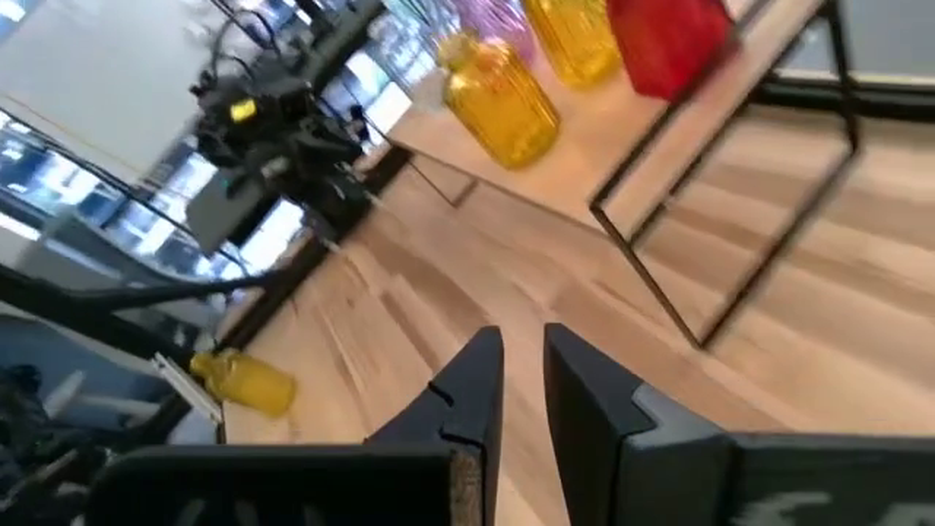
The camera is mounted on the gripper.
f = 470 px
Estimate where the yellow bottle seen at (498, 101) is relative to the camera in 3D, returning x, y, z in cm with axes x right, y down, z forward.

[1.6, -11.3, 32.8]

